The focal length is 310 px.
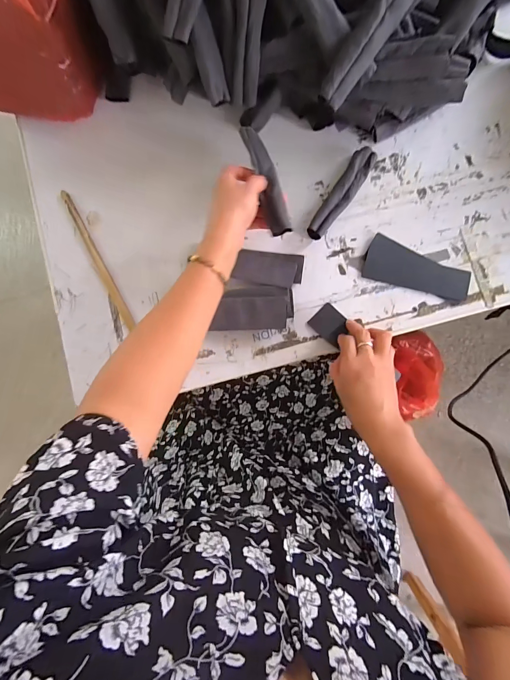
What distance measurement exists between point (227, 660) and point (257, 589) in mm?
47

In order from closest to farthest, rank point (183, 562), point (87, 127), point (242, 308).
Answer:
point (183, 562) → point (242, 308) → point (87, 127)

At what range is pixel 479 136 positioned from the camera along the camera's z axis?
1.544 ft

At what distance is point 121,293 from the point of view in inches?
19.20

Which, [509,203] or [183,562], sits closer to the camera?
[183,562]

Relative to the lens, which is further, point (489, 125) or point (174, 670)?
point (489, 125)

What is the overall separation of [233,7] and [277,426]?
2.124 feet

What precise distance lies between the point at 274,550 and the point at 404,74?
558mm

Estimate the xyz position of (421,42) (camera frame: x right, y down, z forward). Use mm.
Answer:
(198, -353, 374)

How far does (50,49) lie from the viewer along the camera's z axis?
0.40 meters

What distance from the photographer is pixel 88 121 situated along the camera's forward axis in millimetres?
510

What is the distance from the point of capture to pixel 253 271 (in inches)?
17.92

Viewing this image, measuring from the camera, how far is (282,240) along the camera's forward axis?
0.48m

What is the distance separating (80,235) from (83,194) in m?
0.07

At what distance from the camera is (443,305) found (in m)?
0.46

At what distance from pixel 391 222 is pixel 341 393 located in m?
0.27

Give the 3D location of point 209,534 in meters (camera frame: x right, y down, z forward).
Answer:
(-0.037, 0.158, 0.256)

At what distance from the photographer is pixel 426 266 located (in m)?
0.46

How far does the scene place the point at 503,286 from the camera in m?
0.45

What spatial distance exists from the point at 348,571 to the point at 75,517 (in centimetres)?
22.2

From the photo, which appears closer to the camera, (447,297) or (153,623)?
(153,623)

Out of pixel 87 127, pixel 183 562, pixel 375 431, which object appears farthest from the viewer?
pixel 87 127

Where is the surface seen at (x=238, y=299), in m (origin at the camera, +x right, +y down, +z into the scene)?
(-0.023, -0.057, 0.438)
